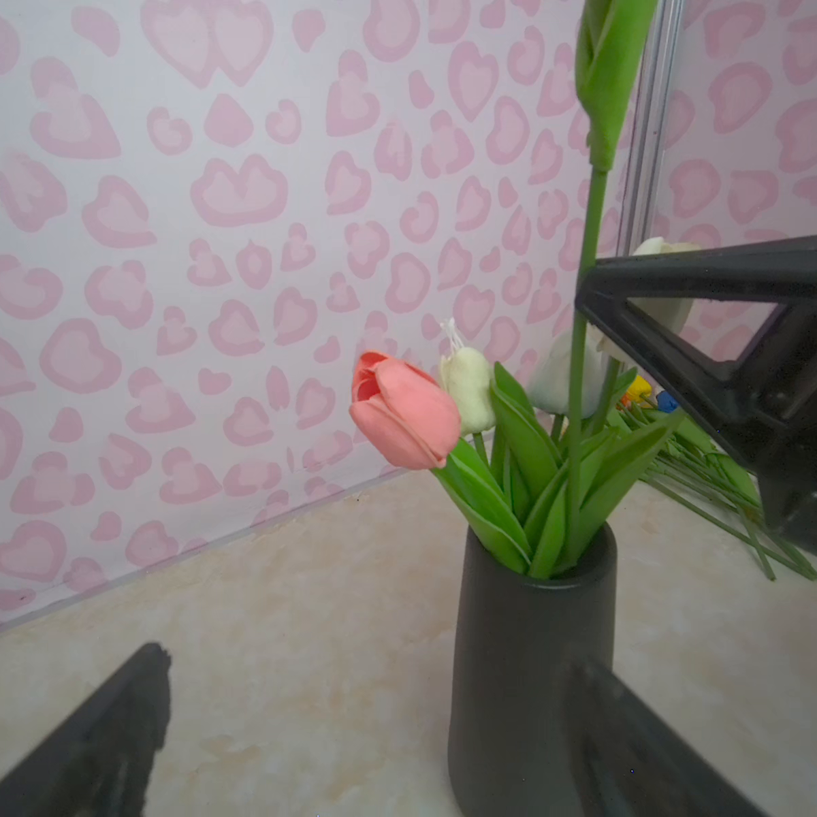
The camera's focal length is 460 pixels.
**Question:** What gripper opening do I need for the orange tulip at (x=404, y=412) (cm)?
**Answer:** 2.9

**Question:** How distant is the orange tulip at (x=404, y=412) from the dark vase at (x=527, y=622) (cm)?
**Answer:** 12.8

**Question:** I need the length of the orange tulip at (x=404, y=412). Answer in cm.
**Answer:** 4.3

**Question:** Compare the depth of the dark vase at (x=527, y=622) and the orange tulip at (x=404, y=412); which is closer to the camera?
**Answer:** orange tulip

